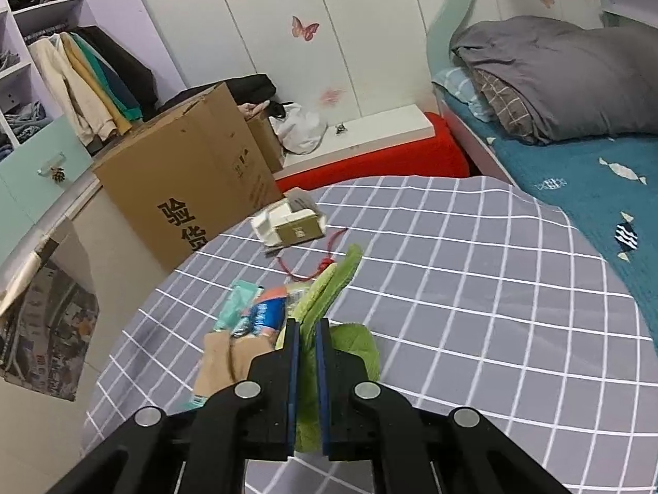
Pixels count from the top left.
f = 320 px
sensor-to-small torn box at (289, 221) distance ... 348 mm
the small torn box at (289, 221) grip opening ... 73 mm
